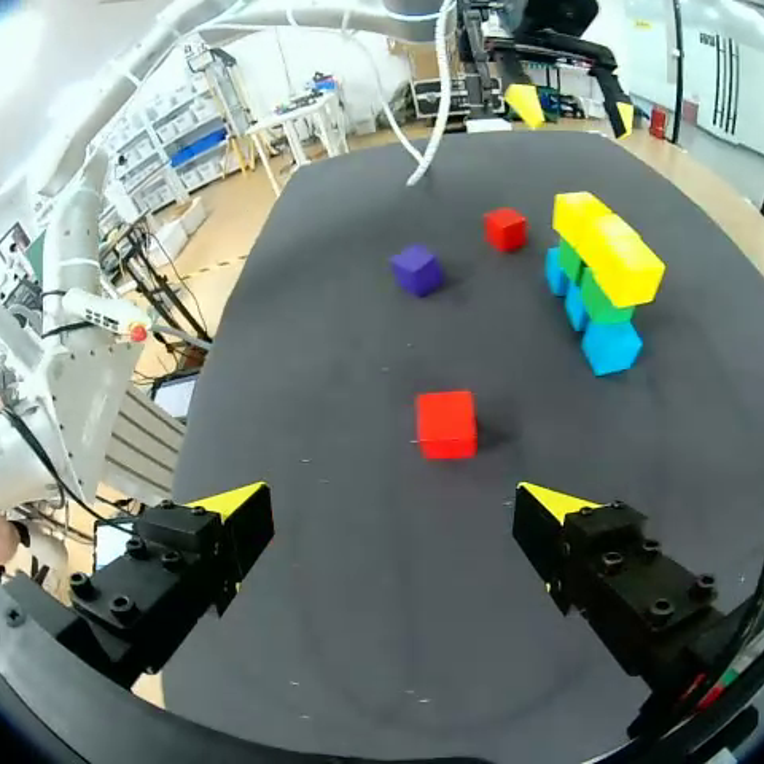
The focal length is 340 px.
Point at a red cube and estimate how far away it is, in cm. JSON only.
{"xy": [446, 414], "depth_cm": 18.5}
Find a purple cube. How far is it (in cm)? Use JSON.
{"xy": [417, 269], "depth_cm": 26.4}
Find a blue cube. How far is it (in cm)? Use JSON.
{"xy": [611, 346], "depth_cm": 19.1}
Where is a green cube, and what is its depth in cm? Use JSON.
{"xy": [602, 311], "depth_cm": 19.2}
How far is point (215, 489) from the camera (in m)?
0.215
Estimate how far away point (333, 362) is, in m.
0.263
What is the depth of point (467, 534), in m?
0.172
